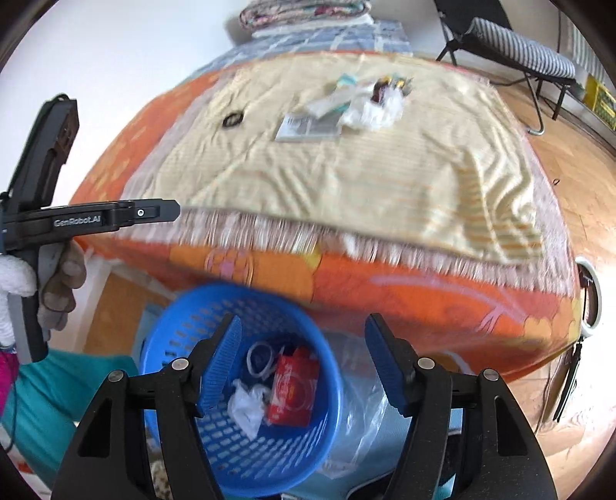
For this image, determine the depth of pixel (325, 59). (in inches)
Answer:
About 15.1 inches.
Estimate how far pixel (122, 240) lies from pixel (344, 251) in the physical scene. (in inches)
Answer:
About 11.9 inches.
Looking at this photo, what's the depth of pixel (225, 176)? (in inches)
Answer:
Roughly 9.9 inches from the viewpoint.
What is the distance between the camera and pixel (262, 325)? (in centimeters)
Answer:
I'd say 38.4 centimeters.
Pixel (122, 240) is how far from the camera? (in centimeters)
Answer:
Depth: 26.7 centimeters.
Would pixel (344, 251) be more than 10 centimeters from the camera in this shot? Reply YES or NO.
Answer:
YES.
